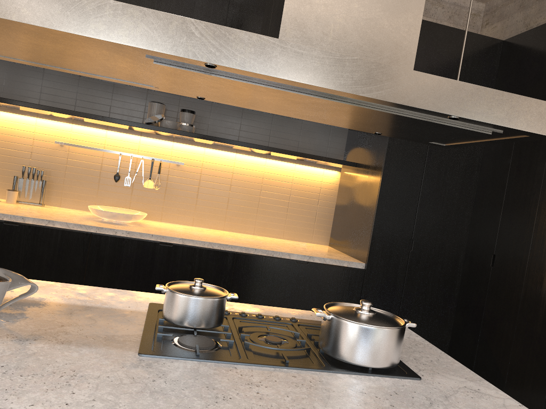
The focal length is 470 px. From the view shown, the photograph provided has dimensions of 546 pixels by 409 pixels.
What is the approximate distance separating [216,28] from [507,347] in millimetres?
3324

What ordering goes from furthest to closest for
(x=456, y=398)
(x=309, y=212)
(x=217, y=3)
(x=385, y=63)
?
(x=309, y=212) → (x=217, y=3) → (x=456, y=398) → (x=385, y=63)

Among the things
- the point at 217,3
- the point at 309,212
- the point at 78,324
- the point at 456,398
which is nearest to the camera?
the point at 456,398

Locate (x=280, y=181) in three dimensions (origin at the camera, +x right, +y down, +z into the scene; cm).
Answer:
(7, -23, 477)

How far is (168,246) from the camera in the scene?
3.60 metres

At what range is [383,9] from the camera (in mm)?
1249

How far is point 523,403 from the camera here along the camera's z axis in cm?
322

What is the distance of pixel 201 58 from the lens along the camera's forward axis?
110cm

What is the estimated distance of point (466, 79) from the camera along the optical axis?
4002mm

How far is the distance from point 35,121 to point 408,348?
391cm

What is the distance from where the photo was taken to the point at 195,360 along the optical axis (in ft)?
4.12

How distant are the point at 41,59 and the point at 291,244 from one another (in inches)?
131

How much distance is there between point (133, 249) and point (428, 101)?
9.23 feet

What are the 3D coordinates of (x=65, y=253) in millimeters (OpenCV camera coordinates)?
(-1519, 357, 3459)

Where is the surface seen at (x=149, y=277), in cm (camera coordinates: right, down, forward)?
(-94, 56, 359)

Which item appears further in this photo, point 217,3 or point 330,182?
point 330,182

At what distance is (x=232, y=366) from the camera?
1.26 m

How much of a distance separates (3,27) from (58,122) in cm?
351

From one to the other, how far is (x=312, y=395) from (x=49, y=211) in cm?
346

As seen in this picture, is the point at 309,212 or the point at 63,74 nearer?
the point at 63,74

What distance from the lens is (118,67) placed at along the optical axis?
1331 mm

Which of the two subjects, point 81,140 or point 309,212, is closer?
point 81,140

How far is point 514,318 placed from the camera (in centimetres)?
343
